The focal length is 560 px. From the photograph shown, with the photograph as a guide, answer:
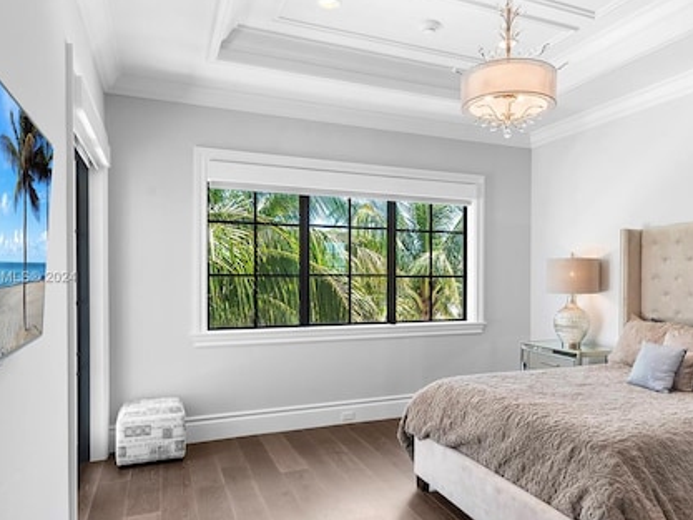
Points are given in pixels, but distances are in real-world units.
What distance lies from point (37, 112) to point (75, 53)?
90 cm

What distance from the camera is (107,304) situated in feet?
12.9

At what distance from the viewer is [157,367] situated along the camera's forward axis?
13.5 ft

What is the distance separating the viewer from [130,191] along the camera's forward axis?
4094mm

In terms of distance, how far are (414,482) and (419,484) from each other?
0.11m

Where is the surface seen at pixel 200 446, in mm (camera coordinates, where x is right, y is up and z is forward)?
(-1047, -1351, 4103)

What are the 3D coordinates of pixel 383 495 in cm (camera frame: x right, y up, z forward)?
(21, -135, 315)

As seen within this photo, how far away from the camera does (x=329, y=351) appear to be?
15.1 ft

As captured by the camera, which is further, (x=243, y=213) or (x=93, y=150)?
(x=243, y=213)

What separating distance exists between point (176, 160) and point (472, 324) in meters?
2.86

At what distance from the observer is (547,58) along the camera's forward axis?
12.4 feet

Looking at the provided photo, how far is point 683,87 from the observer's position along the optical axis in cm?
370

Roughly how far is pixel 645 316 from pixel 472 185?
6.22 ft

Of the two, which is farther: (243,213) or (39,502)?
(243,213)

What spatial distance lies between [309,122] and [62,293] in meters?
2.71

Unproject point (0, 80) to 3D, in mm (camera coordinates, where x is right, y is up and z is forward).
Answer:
(-843, 439, 1468)

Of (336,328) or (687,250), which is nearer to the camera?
(687,250)

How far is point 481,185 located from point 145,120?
2.85 metres

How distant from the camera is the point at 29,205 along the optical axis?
63.8 inches

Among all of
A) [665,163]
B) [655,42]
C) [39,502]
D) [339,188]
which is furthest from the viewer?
[339,188]

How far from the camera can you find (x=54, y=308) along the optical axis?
2.18 metres

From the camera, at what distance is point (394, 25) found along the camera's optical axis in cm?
342

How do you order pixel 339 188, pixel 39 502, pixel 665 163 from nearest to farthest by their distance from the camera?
pixel 39 502 < pixel 665 163 < pixel 339 188
